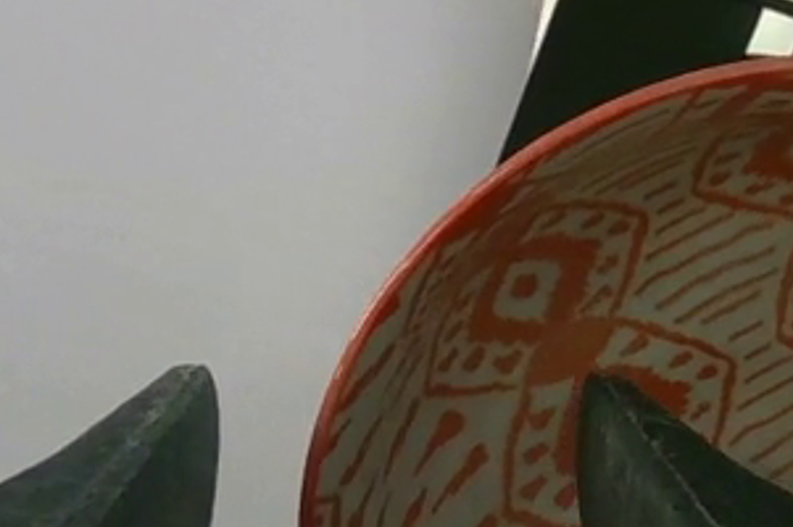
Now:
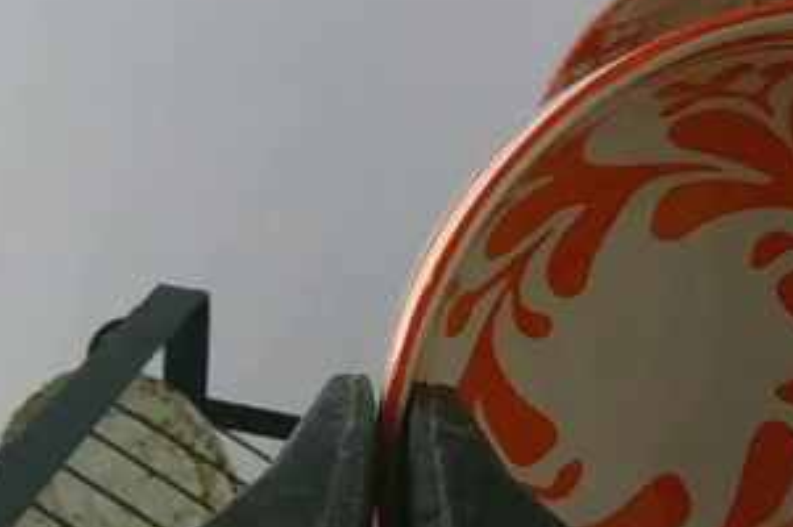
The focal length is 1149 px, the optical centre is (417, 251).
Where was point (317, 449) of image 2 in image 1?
on the gripper
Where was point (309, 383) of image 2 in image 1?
out of view
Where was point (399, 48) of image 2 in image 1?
[50, 89]
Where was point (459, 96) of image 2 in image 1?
[119, 159]
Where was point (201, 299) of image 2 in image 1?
out of view
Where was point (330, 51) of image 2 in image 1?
out of view
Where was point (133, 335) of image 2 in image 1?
out of view
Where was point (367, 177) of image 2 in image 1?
out of view
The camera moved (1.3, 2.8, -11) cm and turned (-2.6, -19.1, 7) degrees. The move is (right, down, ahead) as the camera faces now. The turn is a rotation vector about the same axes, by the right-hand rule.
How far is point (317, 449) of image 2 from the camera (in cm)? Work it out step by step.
In image 1: it moves with the camera, so can't triangulate
Depth ~ 11.0 cm
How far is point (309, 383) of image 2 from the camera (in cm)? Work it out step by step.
In image 1: out of view, so can't triangulate
Depth ~ 64.0 cm
